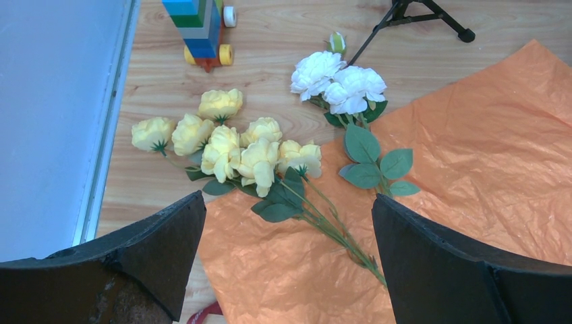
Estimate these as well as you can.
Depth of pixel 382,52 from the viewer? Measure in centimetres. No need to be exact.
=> 42
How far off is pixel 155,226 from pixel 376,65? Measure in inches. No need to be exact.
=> 15
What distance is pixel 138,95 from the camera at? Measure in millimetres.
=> 409
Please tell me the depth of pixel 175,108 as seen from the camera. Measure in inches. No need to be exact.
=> 16
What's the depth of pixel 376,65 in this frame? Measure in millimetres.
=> 413
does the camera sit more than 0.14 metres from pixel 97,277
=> no
